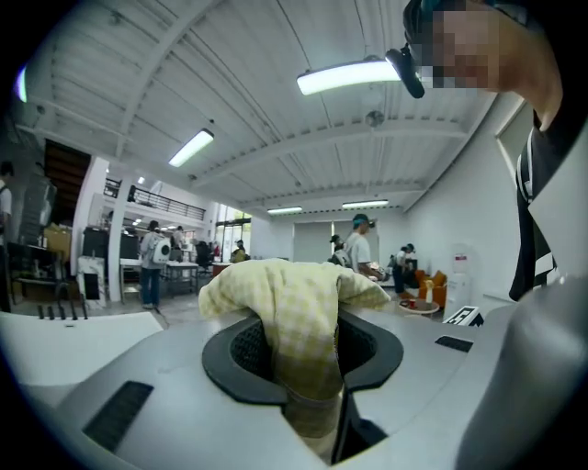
The range from the camera to the point at 424,190 is 2.57 meters.
The camera is separated from the point at 419,241 by 3.34 meters.
The range from the camera to the point at 392,181 is 2.83 meters.
The estimated depth of the point at 261,173 from the camera is 2.88 meters.
The camera sees the point at 262,117 at a depth of 1.50 meters.
A string stretched from the point at 392,181 to the point at 262,117 would measure 3.04 meters.
Straight-line distance, the point at 287,233 to the point at 424,190: 4.27 meters.
